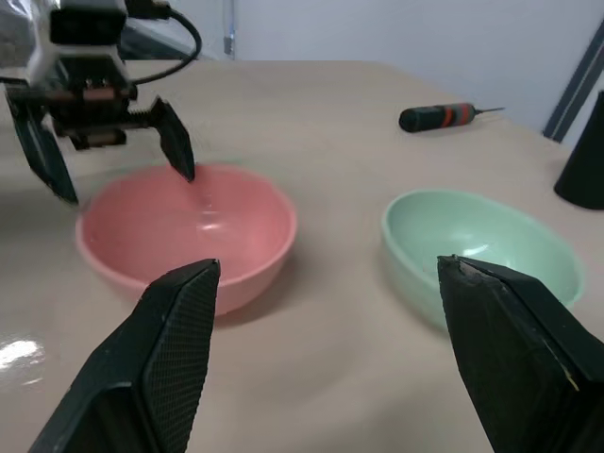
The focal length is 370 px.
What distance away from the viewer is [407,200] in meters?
0.279

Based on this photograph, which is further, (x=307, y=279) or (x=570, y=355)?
(x=307, y=279)

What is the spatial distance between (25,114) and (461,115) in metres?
0.550

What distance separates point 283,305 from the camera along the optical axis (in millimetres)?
254

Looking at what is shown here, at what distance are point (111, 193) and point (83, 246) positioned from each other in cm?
5.8

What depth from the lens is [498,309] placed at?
70 millimetres

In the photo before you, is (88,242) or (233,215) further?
(233,215)

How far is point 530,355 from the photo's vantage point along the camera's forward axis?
6.1 cm

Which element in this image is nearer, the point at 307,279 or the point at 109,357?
the point at 109,357

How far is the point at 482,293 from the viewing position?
76 mm

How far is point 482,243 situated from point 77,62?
319 mm

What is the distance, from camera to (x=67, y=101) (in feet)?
0.769

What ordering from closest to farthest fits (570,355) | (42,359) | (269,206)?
(570,355), (42,359), (269,206)

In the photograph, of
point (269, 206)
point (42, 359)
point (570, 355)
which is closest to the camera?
point (570, 355)

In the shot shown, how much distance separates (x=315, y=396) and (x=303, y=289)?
0.263ft

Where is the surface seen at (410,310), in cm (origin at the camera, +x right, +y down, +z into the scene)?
(8.2, 6.1, 26.9)

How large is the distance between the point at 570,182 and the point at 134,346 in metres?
0.504

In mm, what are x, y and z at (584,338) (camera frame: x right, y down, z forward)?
(47, 18, 60)

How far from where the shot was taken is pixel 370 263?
0.302 m

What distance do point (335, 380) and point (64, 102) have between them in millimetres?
240

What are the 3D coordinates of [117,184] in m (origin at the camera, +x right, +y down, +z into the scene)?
(-0.125, -0.029, 0.258)

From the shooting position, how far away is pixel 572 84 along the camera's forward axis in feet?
2.612

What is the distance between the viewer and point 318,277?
279 millimetres
